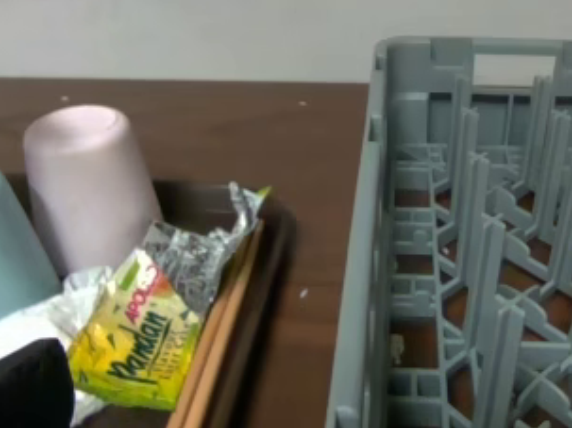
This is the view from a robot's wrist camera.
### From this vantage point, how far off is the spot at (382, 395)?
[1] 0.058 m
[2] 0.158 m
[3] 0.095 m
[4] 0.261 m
[4] 0.261 m

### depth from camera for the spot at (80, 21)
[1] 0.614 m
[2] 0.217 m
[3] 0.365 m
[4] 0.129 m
[1] 0.614 m

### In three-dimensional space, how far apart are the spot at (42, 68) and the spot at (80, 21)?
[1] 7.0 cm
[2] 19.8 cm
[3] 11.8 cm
[1] 7.0 cm

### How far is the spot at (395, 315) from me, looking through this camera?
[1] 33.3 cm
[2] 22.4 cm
[1] 33.3 cm

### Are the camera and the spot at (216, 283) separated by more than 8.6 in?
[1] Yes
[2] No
[1] Yes

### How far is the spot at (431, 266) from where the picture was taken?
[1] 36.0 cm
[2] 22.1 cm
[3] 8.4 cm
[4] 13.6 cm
[1] 36.0 cm

